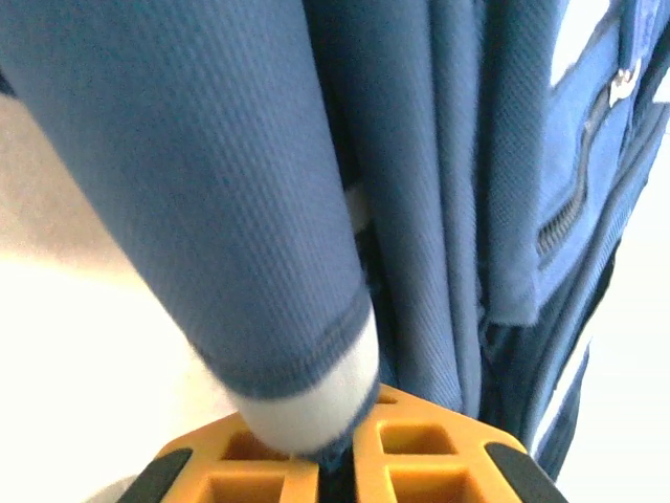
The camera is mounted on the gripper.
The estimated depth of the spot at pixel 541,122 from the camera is 92 mm.
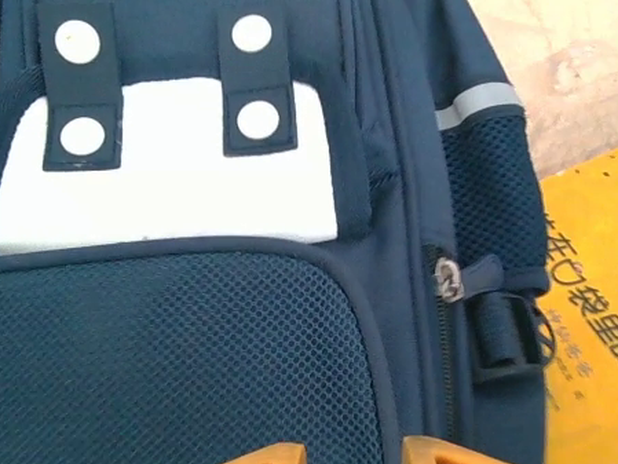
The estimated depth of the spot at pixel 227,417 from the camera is 149 mm.
